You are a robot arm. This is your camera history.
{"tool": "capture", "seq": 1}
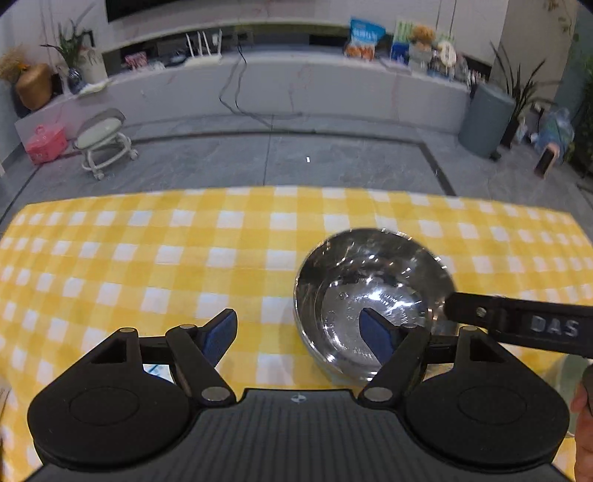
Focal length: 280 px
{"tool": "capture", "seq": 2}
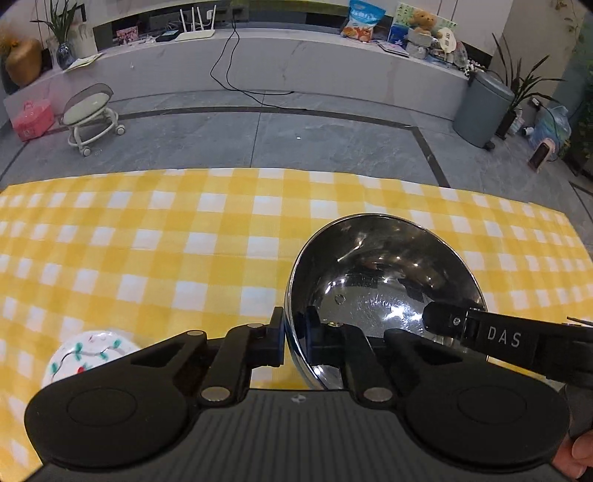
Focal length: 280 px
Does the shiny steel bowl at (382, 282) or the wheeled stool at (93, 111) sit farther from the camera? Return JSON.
{"value": "wheeled stool"}

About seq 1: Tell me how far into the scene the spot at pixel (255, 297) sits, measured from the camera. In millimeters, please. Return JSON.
{"value_mm": 259}

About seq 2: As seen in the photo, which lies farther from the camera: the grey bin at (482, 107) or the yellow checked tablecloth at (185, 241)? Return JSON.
{"value": "grey bin"}

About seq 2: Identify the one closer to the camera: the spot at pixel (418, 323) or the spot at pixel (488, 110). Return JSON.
{"value": "spot at pixel (418, 323)"}

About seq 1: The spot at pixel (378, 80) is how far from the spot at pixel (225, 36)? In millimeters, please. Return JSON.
{"value_mm": 891}

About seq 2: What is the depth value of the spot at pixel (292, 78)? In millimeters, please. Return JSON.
{"value_mm": 1250}

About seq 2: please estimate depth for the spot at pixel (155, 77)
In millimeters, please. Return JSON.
{"value_mm": 1166}

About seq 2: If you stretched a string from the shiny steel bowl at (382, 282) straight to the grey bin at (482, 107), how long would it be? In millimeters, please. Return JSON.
{"value_mm": 1489}

